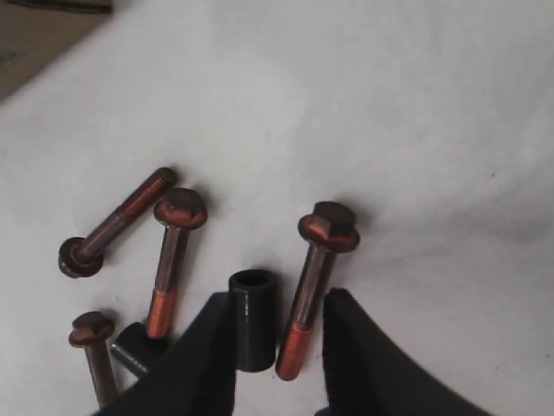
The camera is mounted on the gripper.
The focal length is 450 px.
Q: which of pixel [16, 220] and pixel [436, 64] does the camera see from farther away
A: I'd go with pixel [16, 220].
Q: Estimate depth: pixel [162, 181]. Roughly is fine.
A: Close to 17 cm.
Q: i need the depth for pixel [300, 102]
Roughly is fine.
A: Roughly 15 cm.
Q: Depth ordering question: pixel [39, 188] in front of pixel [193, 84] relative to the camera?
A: no
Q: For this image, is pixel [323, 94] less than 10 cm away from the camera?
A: no
